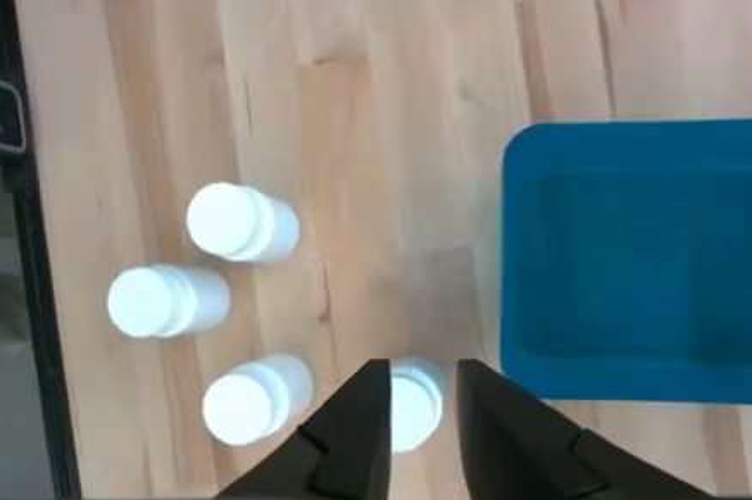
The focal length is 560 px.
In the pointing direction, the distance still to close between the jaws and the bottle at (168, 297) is 16.5 centimetres.
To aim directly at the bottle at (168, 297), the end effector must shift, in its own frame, down.
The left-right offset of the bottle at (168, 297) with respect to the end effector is 11.7 centimetres to the left.
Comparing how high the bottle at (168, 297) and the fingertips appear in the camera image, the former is higher.
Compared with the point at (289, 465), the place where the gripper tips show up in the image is higher.
